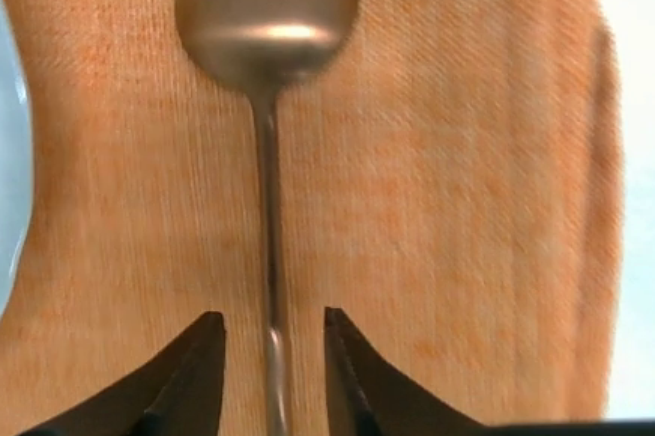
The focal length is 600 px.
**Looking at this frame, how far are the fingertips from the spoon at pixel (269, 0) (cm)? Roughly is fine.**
Around 8 cm.

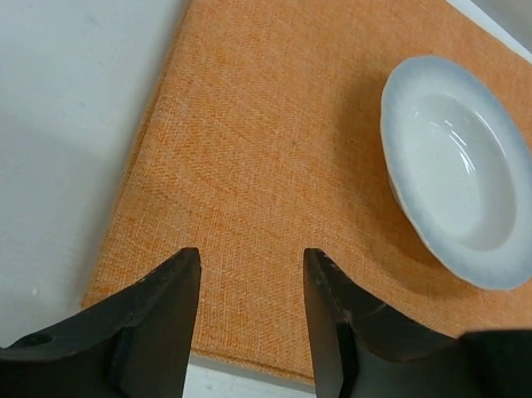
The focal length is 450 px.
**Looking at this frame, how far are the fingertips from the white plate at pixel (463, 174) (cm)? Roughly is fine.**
Around 28 cm.

